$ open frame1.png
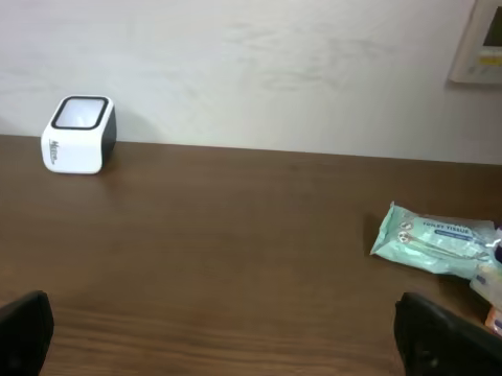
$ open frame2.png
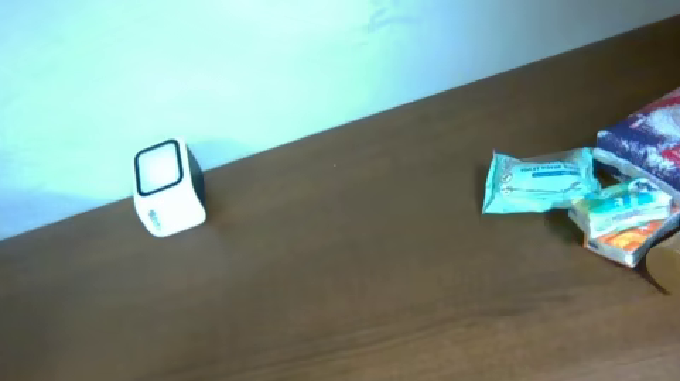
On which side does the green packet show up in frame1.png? right
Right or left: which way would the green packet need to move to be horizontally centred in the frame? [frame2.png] left
